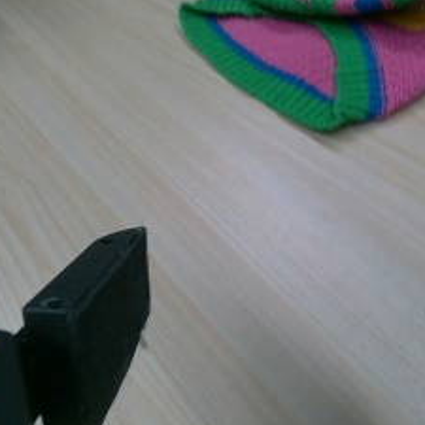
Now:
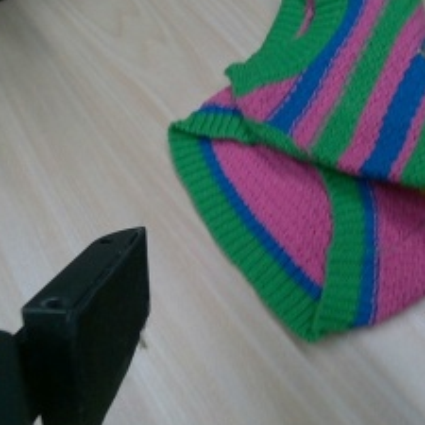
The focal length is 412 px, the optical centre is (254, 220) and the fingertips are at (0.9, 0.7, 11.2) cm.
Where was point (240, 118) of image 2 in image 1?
out of view
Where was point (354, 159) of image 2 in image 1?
out of view
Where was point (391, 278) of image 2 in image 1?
[396, 77]
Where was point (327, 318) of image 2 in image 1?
[345, 110]
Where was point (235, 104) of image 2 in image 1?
out of view
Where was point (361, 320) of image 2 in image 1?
[375, 110]
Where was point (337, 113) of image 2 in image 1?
out of view
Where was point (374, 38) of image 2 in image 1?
out of view
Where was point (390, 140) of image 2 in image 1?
out of view
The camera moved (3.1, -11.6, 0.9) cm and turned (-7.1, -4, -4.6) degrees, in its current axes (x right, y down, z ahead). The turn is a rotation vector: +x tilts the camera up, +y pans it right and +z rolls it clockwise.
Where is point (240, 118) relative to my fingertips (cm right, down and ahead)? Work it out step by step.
Same point in image 1: out of view, so can't triangulate
Estimated depth ≈ 23.3 cm
Right of the camera = (x − centre x) × depth ÷ focal length = (240 − 254) × 23.3 ÷ 412 = -0.8 cm
Down from the camera = (y − centre y) × depth ÷ focal length = (118 − 220) × 23.3 ÷ 412 = -5.8 cm
From the fingertips = (right, down, depth) − fingertips = (-0.8, -5.8, 23.3) − (0.9, 0.7, 11.2) = (-1.7, -6.5, 12.1) cm
Would closing now pinch that exact spot? no
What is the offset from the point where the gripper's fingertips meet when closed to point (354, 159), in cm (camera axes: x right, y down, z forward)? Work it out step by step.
Same point in image 1: out of view, so can't triangulate
Estimated depth ≈ 19.9 cm
Right of the camera = (x − centre x) × depth ÷ focal length = (354 − 254) × 19.9 ÷ 412 = 4.8 cm
Down from the camera = (y − centre y) × depth ÷ focal length = (159 − 220) × 19.9 ÷ 412 = -2.9 cm
From the fingertips = (right, down, depth) − fingertips = (4.8, -2.9, 19.9) − (0.9, 0.7, 11.2) = (3.9, -3.6, 8.7) cm
Would closing now pinch that exact spot? no
